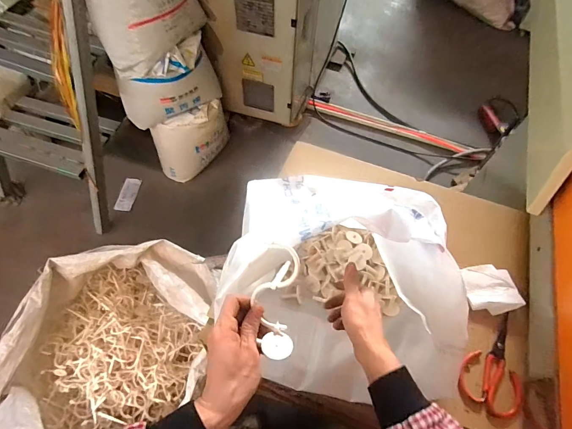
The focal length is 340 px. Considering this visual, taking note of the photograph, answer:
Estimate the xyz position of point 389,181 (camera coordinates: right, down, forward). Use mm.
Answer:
(313, -101, 1030)

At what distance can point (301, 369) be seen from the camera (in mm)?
594

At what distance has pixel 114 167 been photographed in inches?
65.15

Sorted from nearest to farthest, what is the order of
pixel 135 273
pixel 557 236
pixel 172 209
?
pixel 557 236 < pixel 135 273 < pixel 172 209

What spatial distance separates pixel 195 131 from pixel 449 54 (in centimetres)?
181.5

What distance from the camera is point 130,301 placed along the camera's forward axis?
3.849 ft

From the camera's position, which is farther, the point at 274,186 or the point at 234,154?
the point at 234,154

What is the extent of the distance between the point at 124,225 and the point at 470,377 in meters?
1.59

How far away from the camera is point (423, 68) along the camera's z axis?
236.9 centimetres

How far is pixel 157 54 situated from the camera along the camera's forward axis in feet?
3.53

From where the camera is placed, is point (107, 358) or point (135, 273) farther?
point (135, 273)

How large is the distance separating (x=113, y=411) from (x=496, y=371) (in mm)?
1053

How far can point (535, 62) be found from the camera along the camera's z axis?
856 millimetres

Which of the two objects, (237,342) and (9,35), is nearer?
(237,342)

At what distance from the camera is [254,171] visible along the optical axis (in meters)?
1.91

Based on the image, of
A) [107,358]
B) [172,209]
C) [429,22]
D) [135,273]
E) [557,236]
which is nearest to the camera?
[557,236]

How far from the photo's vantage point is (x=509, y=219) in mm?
868

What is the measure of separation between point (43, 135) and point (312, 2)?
1180mm

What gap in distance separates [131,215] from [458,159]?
1.82 metres

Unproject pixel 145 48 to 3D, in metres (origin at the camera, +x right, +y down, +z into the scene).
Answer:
(-0.434, -0.512, 1.047)

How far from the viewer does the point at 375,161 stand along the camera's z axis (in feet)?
7.11

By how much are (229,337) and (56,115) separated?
1.51m

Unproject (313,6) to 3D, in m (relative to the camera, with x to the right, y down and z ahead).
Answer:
(0.101, -0.747, 1.218)
